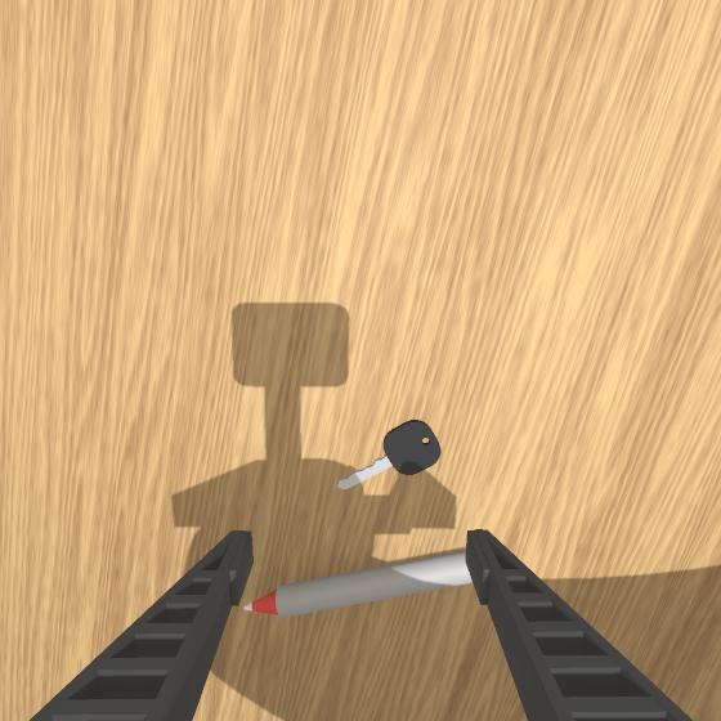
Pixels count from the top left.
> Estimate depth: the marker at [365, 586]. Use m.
About 0.221m from the camera.
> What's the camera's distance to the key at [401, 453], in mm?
216mm from the camera.
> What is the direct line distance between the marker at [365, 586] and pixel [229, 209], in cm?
Approximately 19.8cm.
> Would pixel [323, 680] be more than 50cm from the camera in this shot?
Nope
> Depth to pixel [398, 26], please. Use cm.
Somewhere near 17.7cm.
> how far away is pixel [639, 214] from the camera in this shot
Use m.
Approximately 0.190m.
